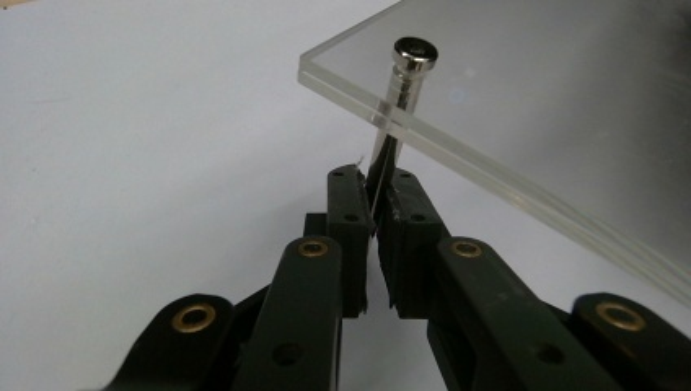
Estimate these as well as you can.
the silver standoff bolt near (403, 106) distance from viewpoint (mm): 87
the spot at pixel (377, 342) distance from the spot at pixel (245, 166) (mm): 80
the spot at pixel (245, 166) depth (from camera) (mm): 137
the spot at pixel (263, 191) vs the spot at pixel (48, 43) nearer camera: spot at pixel (263, 191)
